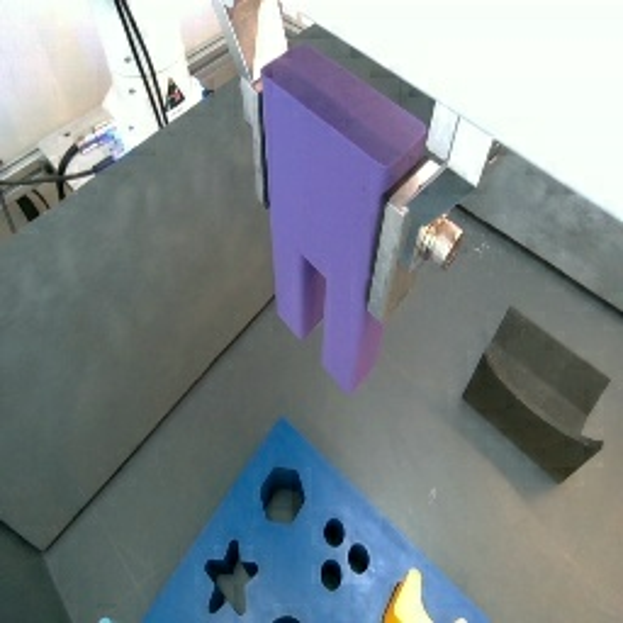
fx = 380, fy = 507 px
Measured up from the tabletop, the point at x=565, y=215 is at 47 millimeters.
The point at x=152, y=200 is 129 millimeters above the tabletop.
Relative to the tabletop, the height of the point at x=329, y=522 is 46 millimeters.
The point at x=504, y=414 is 26 millimeters above the tabletop.
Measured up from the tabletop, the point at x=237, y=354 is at 0 millimeters.
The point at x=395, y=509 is 0 millimeters above the tabletop.
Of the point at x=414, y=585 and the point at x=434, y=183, the point at x=414, y=585 is lower.
